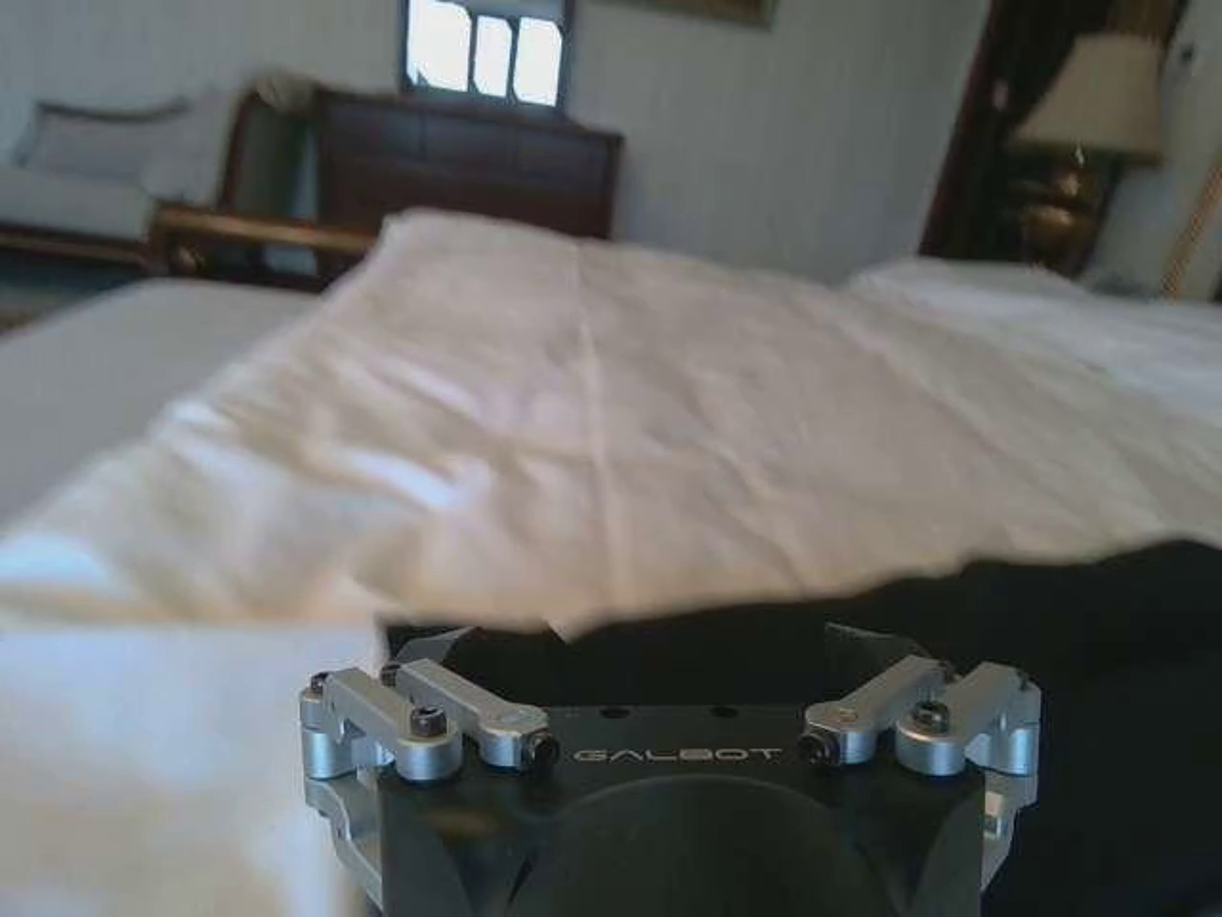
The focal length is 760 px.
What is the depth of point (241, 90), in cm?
250.6
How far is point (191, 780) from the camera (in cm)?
23.2
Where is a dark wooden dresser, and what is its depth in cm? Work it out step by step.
Position in the image: (396, 153)
Opposite edges: (318, 158), (616, 172)
Span in the image = √((616 − 318)² + (172 − 158)²) = 298 px
True span ≈ 113.8 cm
Depth = focal length × true span ÷ span in the image = 760 × 113.8 ÷ 298 = 290.2 cm
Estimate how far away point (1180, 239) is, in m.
2.198
